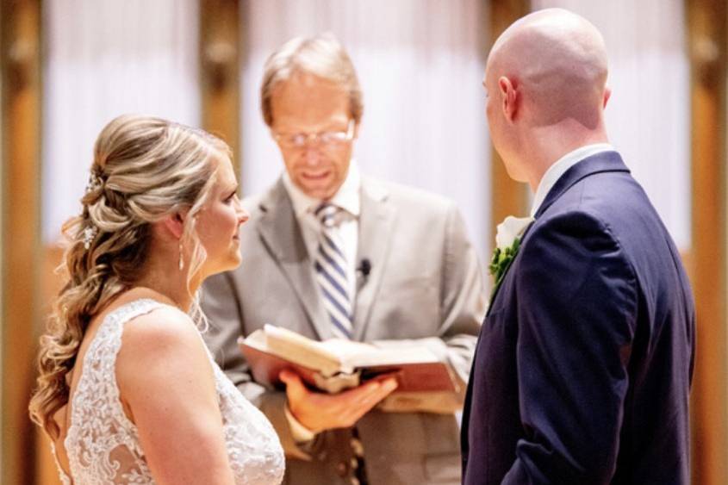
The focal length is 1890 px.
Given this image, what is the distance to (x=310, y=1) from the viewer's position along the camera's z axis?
31.3ft

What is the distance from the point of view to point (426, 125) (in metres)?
9.64

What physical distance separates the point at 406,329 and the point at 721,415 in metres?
4.02

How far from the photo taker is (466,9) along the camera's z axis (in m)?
9.63

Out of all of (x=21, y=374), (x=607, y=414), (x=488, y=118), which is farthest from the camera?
(x=21, y=374)

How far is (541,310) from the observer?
3.11 metres

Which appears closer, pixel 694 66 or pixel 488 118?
pixel 488 118

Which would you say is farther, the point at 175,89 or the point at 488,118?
the point at 175,89

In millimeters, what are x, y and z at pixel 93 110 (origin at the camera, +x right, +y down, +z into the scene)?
(-1365, -665, 9511)

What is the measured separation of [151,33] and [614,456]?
22.3ft

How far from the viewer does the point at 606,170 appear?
3.40 metres

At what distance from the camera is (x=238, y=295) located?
5.82 m

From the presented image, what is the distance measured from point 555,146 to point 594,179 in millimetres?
153

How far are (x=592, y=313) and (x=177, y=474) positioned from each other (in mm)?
924

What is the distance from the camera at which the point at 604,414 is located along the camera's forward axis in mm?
3032

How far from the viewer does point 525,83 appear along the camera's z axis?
3493 mm

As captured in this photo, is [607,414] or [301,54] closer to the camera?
[607,414]

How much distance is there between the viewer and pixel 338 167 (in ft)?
19.9

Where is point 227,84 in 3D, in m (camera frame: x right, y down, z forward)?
(-0.69, -0.79, 9.47)

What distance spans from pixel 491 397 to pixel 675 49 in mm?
6537

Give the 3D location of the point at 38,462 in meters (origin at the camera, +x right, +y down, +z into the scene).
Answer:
(-1.61, 1.08, 9.30)

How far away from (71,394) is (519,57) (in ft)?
3.73

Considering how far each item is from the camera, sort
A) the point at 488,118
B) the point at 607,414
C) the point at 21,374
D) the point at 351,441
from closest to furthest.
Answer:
1. the point at 607,414
2. the point at 488,118
3. the point at 351,441
4. the point at 21,374
